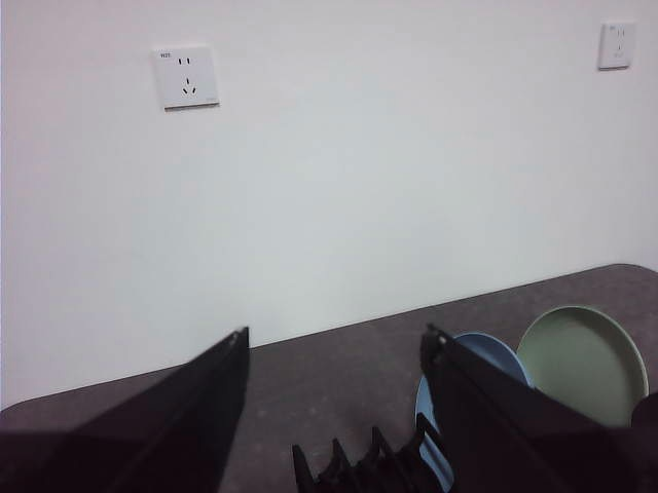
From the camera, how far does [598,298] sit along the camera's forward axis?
0.99 metres

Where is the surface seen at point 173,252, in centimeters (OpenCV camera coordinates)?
(-28.9, 0.9, 82.5)

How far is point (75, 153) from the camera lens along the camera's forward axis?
2.399 feet

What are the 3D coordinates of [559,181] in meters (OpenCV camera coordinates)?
(0.483, -0.143, 1.018)

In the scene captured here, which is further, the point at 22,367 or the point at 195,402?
the point at 22,367

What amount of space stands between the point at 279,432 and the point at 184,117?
0.52 m

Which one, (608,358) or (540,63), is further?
(540,63)

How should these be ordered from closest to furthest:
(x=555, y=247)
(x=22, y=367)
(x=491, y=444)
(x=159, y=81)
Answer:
(x=491, y=444) → (x=159, y=81) → (x=22, y=367) → (x=555, y=247)

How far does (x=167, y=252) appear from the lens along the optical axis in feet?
2.70

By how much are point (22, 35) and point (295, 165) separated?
1.451 ft

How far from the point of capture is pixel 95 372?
0.85 m

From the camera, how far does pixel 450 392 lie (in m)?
0.11

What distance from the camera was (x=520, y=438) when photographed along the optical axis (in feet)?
0.26

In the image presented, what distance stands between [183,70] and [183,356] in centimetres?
51.6

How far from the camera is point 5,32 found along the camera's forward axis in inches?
25.87

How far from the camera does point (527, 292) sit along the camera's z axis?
1.04 m

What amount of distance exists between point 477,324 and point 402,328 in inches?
5.87

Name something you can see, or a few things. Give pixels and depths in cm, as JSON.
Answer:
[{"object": "rack", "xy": [350, 468], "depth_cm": 54.5}]
